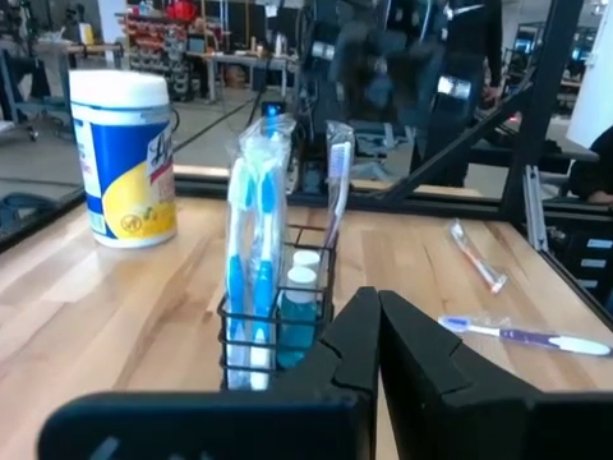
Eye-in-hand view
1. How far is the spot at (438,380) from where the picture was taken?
Around 6.1 centimeters.
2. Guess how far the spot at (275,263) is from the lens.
About 28.2 centimeters.
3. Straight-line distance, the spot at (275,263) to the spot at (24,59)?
458.2 centimeters
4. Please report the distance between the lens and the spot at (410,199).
Depth: 74.1 centimeters.
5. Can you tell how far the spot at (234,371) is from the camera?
About 30.1 centimeters.
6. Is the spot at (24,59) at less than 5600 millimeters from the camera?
yes
